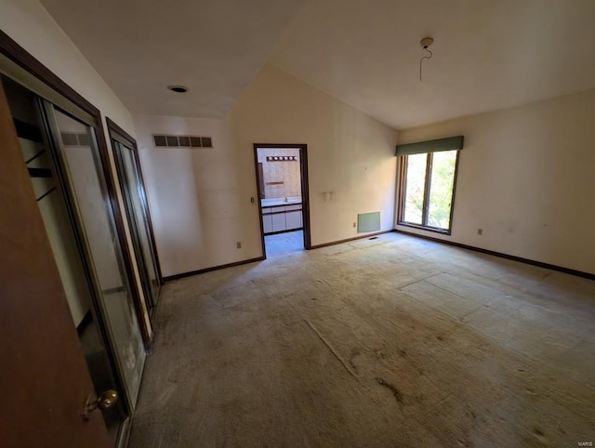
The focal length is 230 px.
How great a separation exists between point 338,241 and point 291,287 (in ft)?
6.49

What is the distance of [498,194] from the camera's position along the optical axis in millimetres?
3592

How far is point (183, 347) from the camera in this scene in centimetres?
208

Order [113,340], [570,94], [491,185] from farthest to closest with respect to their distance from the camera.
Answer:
[491,185] → [570,94] → [113,340]

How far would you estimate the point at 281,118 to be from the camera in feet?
12.3

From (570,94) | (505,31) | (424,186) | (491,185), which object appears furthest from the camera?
(424,186)

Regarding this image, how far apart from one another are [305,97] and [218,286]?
128 inches

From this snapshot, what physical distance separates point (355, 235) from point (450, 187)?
193 centimetres

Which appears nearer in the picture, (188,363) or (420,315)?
(188,363)

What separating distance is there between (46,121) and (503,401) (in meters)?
3.01

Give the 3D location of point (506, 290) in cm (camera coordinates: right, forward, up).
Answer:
(245, 274, -78)

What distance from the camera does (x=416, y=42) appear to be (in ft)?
7.90

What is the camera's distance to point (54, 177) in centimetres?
115

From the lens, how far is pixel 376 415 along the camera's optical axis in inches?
56.6

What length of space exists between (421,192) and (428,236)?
0.90 meters

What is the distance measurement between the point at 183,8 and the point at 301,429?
2397mm

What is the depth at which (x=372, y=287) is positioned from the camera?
2939 millimetres

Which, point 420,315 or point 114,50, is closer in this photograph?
point 114,50

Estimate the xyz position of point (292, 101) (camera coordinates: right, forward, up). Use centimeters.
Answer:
(-8, 379, 198)

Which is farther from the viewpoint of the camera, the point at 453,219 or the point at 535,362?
the point at 453,219

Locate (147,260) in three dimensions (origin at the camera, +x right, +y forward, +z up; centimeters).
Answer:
(-174, 270, -42)

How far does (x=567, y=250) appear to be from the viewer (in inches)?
119

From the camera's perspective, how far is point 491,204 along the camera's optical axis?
3689 millimetres
